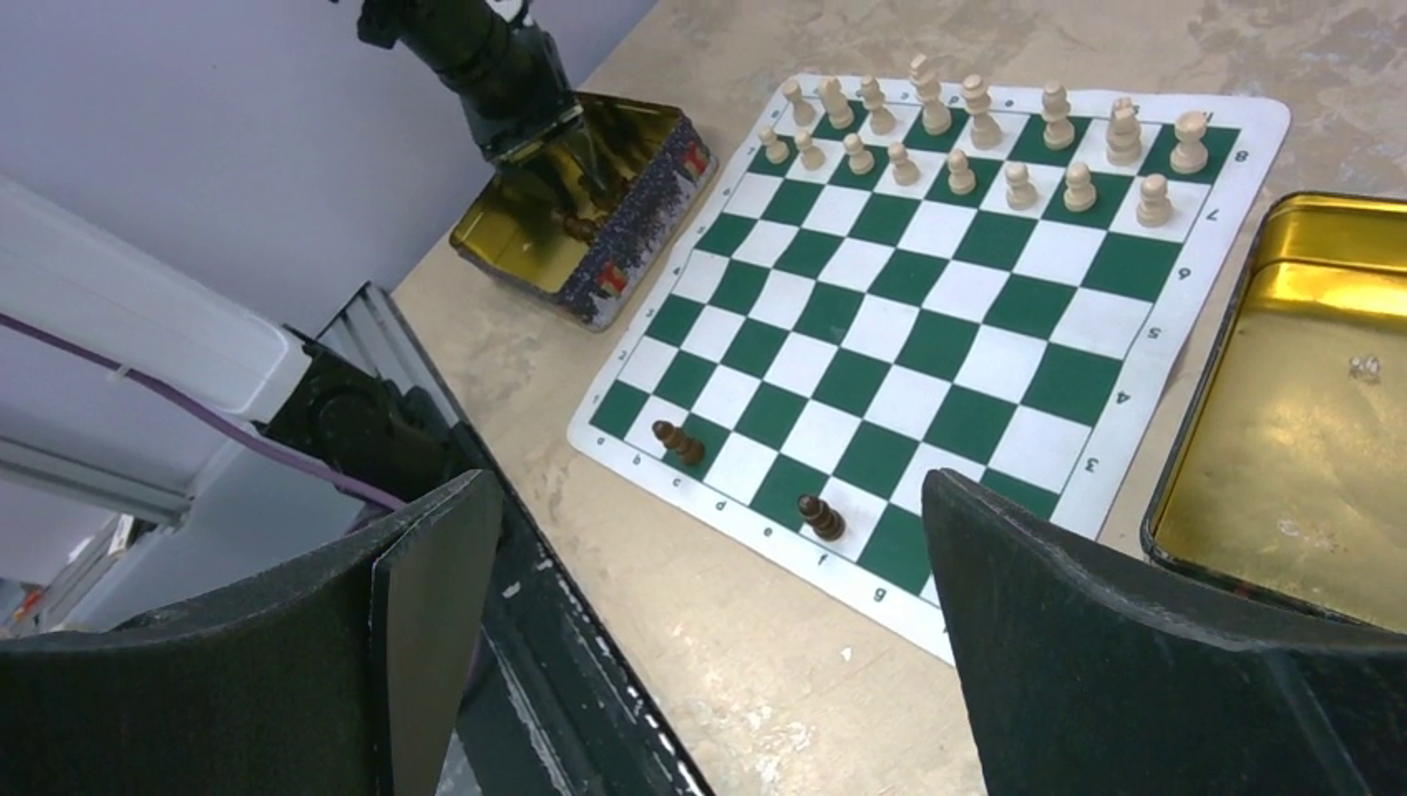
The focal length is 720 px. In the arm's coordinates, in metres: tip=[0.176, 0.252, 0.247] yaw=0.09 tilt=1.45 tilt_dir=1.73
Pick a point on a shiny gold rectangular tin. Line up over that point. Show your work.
Shiny gold rectangular tin: at (1276, 513)
Where the gripper would land: (962, 675)
Gap right in the image ~ 0.137 m
Gap up in the image ~ 0.052 m
Image right, in the arm's axes = (cos(yaw), sin(yaw)) = (cos(0.09), sin(0.09)) = (0.996, 0.090)
Image up, in the arm's axes = (-sin(yaw), cos(yaw)) = (-0.090, 0.996)
Move = gap right * image right + gap up * image up = 0.137 * (0.996, 0.090) + 0.052 * (-0.090, 0.996) = (0.132, 0.064) m
New position = tip + move = (0.176, 0.252) + (0.132, 0.064) = (0.308, 0.316) m
Distance to move = sqrt(0.132**2 + 0.064**2) = 0.147 m
Lined up to begin with (within 0.02 m)? 0.147 >= 0.02, so no
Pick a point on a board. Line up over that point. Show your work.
Board: at (891, 330)
Where the gripper would land: (962, 675)
Gap right in the image ~ -0.007 m
Gap up in the image ~ 0.193 m
Image right, in the arm's axes = (cos(yaw), sin(yaw)) = (cos(0.09), sin(0.09)) = (0.996, 0.090)
Image up, in the arm's axes = (-sin(yaw), cos(yaw)) = (-0.090, 0.996)
Move = gap right * image right + gap up * image up = -0.007 * (0.996, 0.090) + 0.193 * (-0.090, 0.996) = (-0.024, 0.192) m
New position = tip + move = (0.176, 0.252) + (-0.024, 0.192) = (0.152, 0.444) m
Distance to move = sqrt((-0.024)**2 + 0.192**2) = 0.193 m
Lined up to begin with (within 0.02 m)? 0.193 >= 0.02, so no
